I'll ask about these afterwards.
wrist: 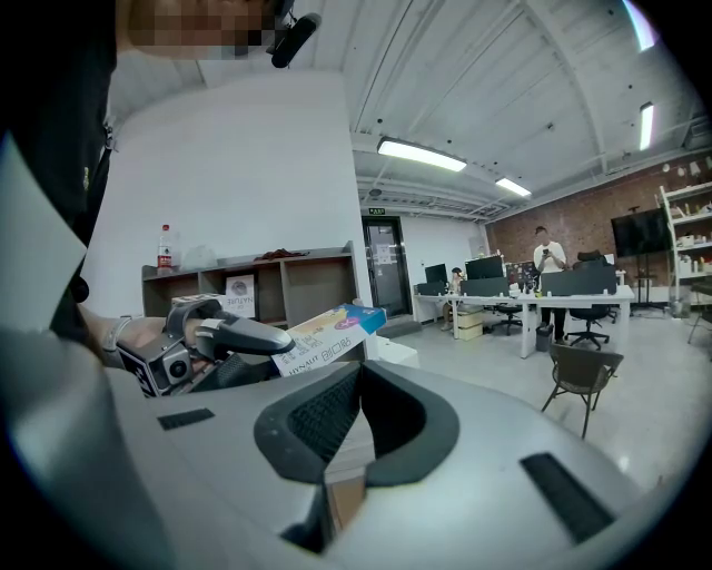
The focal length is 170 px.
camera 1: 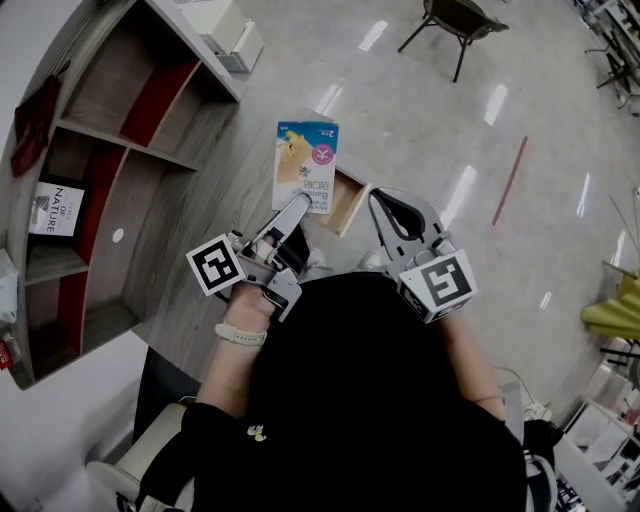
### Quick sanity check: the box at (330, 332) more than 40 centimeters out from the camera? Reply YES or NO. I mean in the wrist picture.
NO

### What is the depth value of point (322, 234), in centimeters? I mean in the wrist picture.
73 centimeters

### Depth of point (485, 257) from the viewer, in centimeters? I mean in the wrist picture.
208 centimeters

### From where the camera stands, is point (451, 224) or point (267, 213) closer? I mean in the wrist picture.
point (267, 213)

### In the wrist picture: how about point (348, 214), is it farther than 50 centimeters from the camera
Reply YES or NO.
YES

